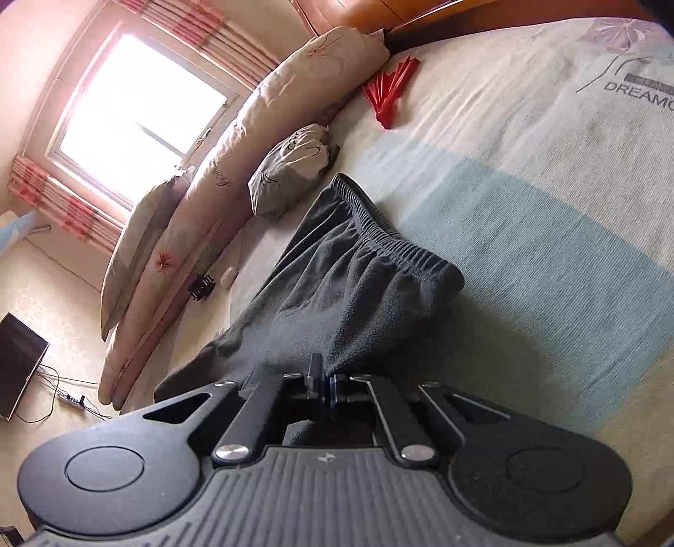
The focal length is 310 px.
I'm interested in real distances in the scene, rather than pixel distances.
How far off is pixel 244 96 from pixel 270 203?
6.837 feet

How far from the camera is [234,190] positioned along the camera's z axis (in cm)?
80.6

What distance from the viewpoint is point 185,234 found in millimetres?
848

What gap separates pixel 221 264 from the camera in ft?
2.747

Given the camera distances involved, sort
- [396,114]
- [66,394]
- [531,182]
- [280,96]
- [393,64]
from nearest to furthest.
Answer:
1. [531,182]
2. [396,114]
3. [393,64]
4. [280,96]
5. [66,394]

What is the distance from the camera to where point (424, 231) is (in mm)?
254

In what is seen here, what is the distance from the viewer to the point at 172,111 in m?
2.098

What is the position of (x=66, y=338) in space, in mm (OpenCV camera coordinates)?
(-1989, 378, 1780)

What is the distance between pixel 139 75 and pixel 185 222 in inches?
87.39

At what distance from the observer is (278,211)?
0.598m

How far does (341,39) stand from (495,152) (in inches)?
27.87

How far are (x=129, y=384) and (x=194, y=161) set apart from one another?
5.979 feet

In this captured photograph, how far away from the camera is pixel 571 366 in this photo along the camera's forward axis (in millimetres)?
114

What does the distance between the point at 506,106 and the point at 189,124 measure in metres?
2.659

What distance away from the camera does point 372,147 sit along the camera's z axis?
45.3cm

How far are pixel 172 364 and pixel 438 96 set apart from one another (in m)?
0.816

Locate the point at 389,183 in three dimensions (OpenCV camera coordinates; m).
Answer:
(0.074, -0.126, 0.351)

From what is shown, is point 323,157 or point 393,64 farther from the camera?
point 393,64

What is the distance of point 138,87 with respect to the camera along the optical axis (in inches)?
74.34

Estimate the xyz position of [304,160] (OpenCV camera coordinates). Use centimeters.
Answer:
(-3.8, -23.5, 53.7)

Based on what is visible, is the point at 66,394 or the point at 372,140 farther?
the point at 66,394

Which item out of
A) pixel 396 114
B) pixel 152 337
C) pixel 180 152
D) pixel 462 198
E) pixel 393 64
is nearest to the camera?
pixel 462 198
